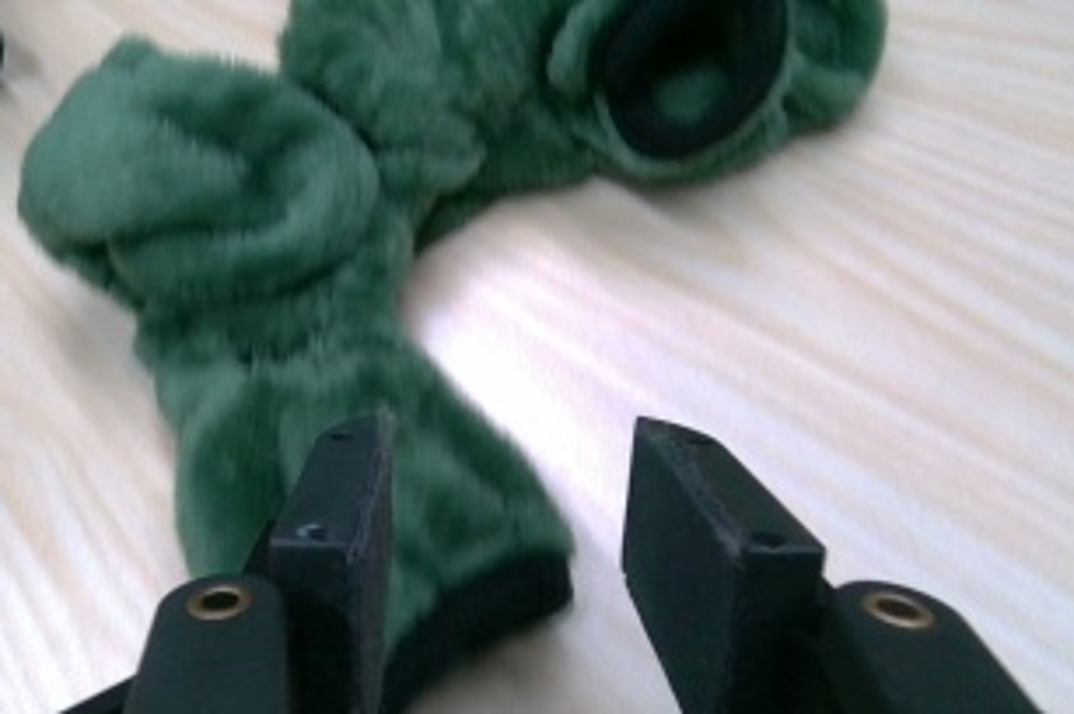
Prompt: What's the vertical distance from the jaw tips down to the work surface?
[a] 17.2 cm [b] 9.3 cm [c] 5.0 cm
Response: [c]

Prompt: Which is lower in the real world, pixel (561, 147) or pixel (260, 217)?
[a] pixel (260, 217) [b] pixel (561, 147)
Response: [b]

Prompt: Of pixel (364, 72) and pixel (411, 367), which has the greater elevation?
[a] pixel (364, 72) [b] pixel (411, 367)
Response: [a]

